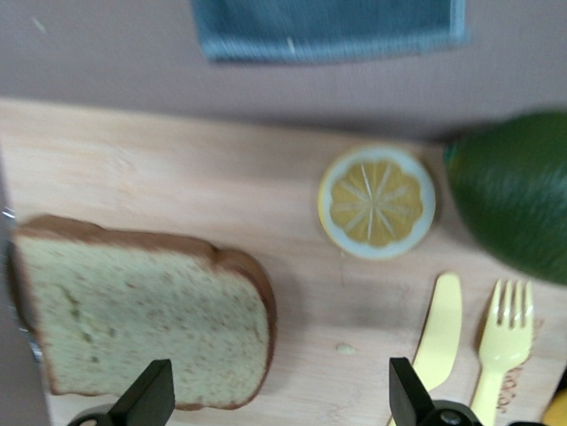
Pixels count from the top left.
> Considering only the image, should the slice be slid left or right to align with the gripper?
Right.
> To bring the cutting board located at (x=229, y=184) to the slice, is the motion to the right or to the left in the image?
Left.
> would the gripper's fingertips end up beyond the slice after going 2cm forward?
No.
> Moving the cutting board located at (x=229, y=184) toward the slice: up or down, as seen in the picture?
Down.
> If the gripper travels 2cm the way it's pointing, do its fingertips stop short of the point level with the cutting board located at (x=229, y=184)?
Yes.
